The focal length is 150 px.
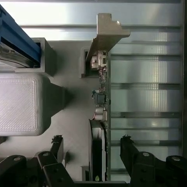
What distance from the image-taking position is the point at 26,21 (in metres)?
0.207

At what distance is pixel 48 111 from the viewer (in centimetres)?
7.4

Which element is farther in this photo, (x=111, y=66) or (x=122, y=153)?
(x=111, y=66)

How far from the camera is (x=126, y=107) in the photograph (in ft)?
0.704

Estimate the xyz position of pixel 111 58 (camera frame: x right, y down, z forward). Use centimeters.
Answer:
(2.5, -4.8, 21.3)

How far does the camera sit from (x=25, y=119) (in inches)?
2.51

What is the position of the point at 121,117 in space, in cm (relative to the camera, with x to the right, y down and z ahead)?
(3.9, 3.3, 21.4)

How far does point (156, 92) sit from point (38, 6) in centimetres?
20.2

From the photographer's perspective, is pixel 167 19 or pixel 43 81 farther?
pixel 167 19

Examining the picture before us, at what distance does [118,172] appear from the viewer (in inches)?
8.46

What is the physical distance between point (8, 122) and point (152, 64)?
7.80 inches

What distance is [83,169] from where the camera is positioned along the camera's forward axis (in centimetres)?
20.0

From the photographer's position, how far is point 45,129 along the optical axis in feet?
0.226

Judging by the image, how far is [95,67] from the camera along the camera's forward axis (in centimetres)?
15.1

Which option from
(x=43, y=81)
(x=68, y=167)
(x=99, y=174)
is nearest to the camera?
(x=43, y=81)

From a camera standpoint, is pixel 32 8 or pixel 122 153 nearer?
pixel 122 153

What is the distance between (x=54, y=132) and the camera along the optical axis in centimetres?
20.3

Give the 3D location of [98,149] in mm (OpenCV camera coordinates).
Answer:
(4, 48, 130)

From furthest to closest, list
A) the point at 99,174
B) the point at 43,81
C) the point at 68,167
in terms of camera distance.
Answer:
the point at 68,167 > the point at 99,174 > the point at 43,81

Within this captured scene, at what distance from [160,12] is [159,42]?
40mm

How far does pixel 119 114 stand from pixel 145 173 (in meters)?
0.134

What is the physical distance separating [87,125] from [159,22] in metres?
0.171

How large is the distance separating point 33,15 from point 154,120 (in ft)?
0.725
